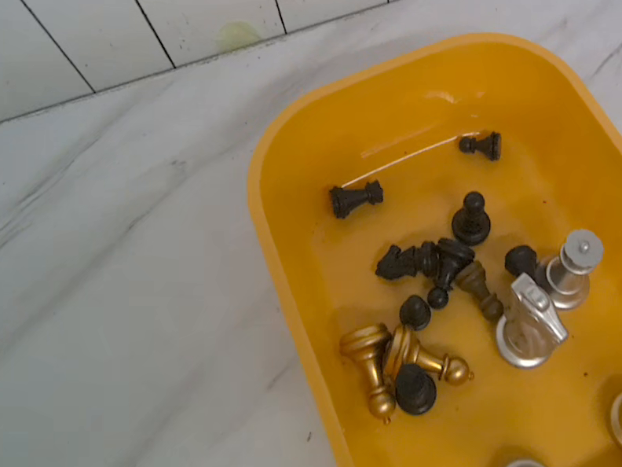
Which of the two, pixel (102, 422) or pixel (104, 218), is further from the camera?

pixel (104, 218)

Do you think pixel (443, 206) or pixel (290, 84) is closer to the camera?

pixel (443, 206)

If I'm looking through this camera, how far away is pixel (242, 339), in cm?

27.7 centimetres

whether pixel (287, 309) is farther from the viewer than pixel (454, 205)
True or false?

false

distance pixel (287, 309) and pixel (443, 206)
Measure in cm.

11.7 centimetres

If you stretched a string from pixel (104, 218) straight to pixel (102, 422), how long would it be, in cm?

10.0 centimetres

